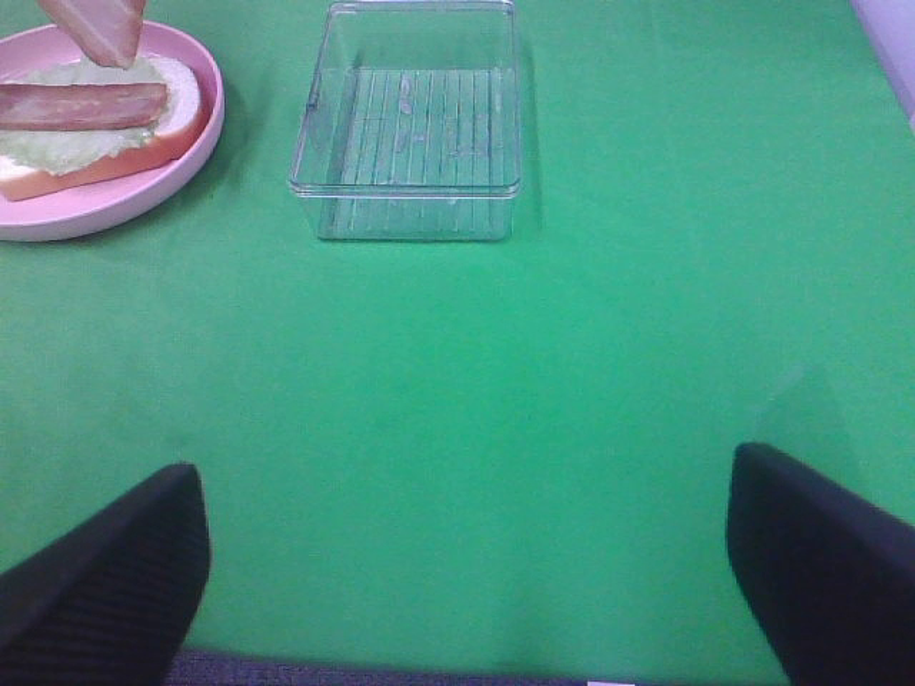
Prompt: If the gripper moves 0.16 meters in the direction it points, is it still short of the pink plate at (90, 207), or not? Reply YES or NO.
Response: YES

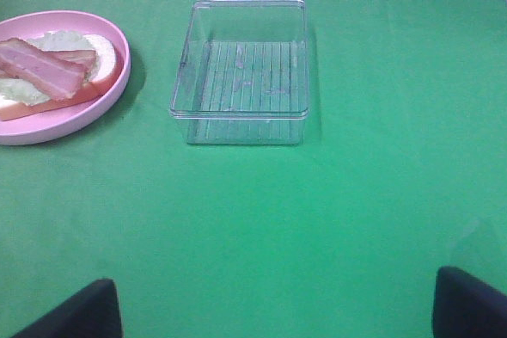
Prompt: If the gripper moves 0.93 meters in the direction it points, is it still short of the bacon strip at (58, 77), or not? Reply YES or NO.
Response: NO

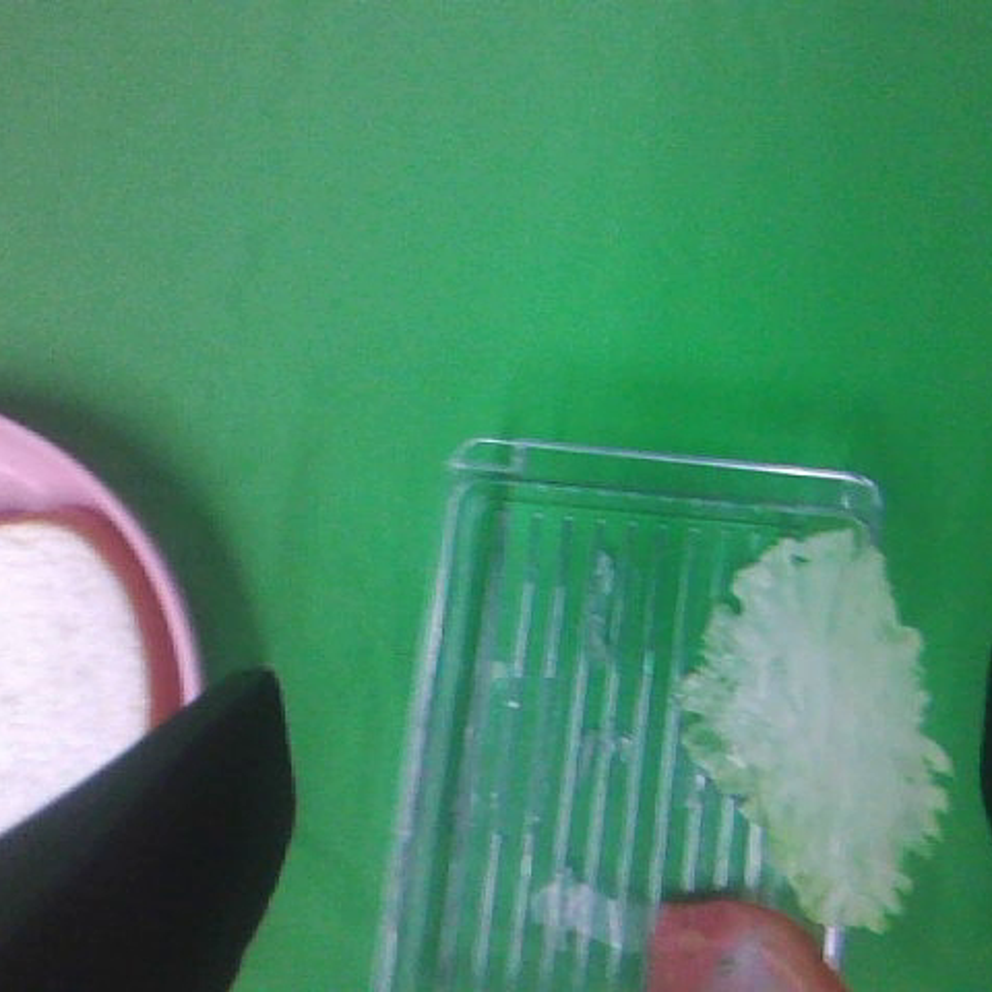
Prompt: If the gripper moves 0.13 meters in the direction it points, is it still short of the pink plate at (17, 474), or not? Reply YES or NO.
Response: YES

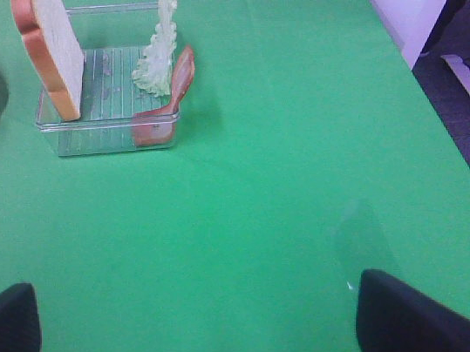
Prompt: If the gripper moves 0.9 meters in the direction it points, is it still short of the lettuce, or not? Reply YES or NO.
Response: NO

